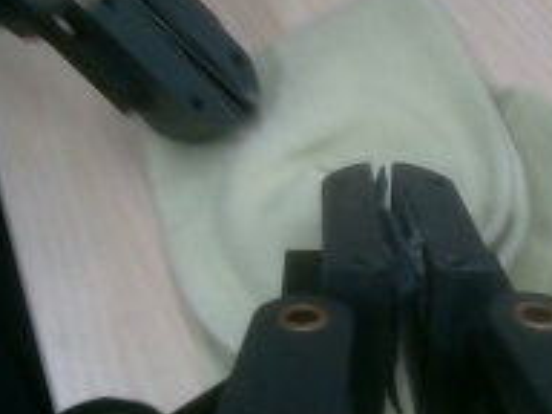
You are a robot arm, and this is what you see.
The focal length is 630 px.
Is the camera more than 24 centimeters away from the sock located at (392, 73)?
no
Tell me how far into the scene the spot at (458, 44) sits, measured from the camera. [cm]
Approximately 15.5 centimeters.
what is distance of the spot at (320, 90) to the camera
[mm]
Close to 151 millimeters.
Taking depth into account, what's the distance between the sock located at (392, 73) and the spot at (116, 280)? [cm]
Close to 8.3 centimeters.
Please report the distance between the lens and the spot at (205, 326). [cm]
Roughly 13.2 centimeters.
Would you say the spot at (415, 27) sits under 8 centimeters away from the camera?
no
